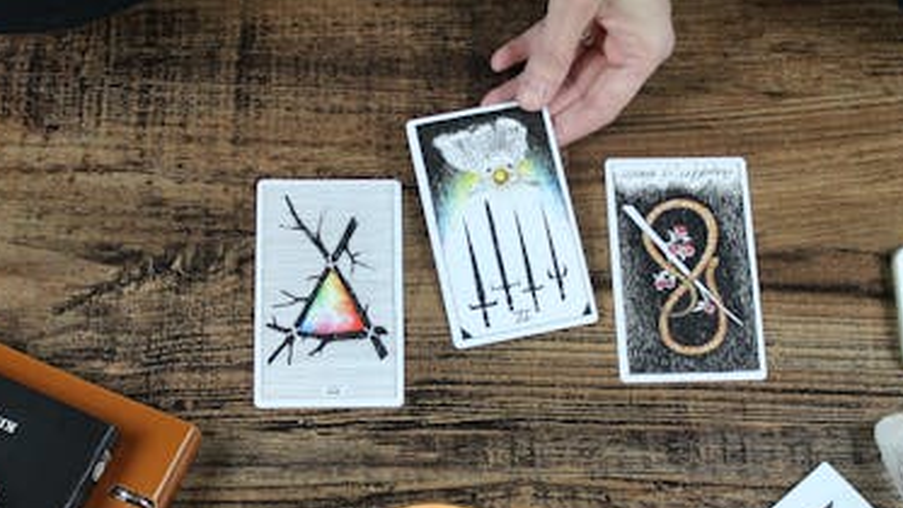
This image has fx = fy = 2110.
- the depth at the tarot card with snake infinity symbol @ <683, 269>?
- Around 1.055 m.
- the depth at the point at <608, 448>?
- Around 1.028 m.
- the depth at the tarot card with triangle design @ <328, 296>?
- Around 1.036 m.
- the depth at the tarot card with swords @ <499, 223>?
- Around 1.052 m.
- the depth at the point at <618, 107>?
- Around 1.060 m.
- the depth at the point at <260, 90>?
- Around 1.079 m.
